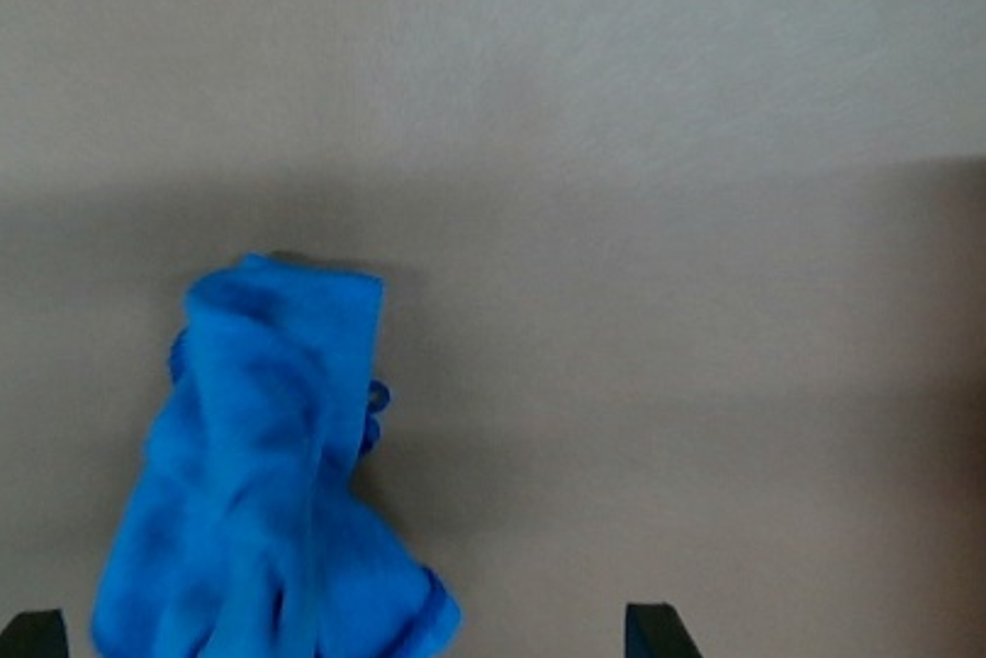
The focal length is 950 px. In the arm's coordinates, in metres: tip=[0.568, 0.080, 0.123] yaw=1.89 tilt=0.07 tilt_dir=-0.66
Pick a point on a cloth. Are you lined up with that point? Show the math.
Cloth: pixel (264, 532)
Spot straight below the gripper: (392, 418)
Offset right in the image ≈ -0.027 m
Offset up in the image ≈ -0.010 m
Image right, in the arm's axes = (cos(yaw), sin(yaw)) = (cos(1.89), sin(1.89)) = (-0.314, 0.949)
Image up, in the arm's axes = (-sin(yaw), cos(yaw)) = (-0.949, -0.314)
Move = offset right × image right + offset up × image up = -0.027 × (-0.314, 0.949) + (-0.010) × (-0.949, -0.314) = (0.018, -0.022) m
Goal = tip + move = (0.568, 0.080) + (0.018, -0.022) = (0.586, 0.058) m
Distance to move = √(0.018² + (-0.022)²) = 0.028 m
Lined up (within 0.02 m)? 0.028 ≥ 0.02, so no
